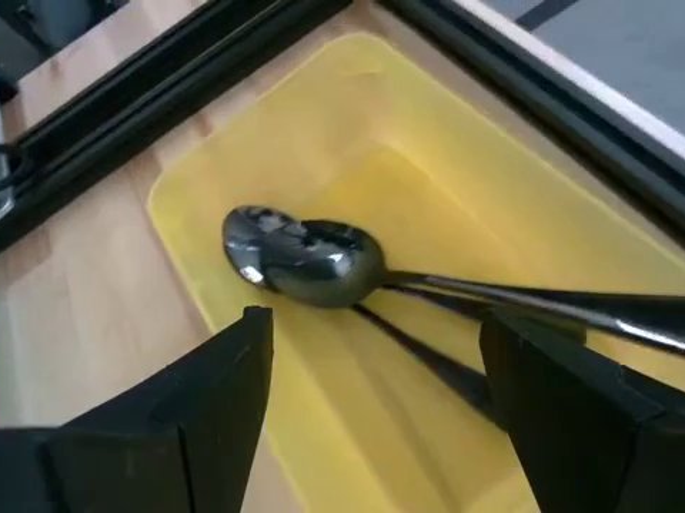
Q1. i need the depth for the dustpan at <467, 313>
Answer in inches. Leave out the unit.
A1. not in frame

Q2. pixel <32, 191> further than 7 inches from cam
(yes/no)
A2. yes

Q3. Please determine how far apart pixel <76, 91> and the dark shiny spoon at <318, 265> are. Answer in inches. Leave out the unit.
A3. 12.3

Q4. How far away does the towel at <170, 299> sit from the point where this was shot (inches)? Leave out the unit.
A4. no towel in view

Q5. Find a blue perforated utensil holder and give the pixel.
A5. no blue perforated utensil holder visible

